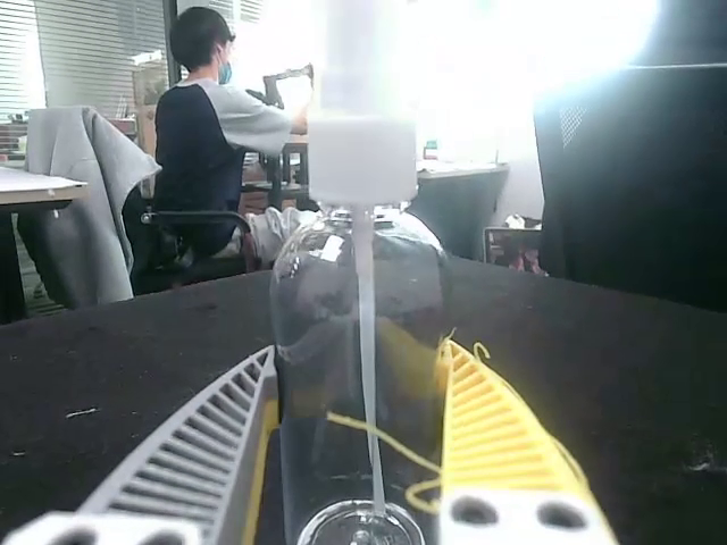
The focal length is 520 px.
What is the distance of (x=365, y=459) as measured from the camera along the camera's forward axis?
0.352ft

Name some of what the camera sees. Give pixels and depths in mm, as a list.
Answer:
- held bottle (358, 308): 100 mm

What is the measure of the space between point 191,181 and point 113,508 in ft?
5.924

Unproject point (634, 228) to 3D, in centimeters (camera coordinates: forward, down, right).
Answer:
(56.4, -3.9, 30.8)

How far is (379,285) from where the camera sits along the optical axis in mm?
100

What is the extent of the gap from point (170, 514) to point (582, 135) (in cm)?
60.8

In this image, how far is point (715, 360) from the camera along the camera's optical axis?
0.895 feet

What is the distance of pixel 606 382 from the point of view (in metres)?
0.246

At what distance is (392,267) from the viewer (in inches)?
3.95

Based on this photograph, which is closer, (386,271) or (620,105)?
(386,271)

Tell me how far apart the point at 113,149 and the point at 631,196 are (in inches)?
58.14

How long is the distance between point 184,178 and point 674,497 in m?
1.777

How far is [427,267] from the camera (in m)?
0.103

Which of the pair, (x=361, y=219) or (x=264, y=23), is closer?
(x=361, y=219)

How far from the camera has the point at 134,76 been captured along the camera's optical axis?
2.995 metres

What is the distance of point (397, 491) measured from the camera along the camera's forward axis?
0.356 feet

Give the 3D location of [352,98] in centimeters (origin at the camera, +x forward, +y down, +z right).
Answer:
(9.3, -3.0, 0.0)

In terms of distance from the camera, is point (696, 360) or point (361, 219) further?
point (696, 360)
